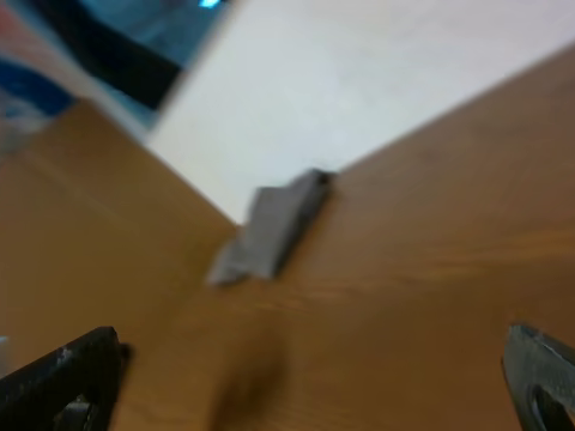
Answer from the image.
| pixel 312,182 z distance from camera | 30 inches |
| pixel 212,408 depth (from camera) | 21 inches |
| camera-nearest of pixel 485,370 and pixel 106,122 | pixel 485,370 |
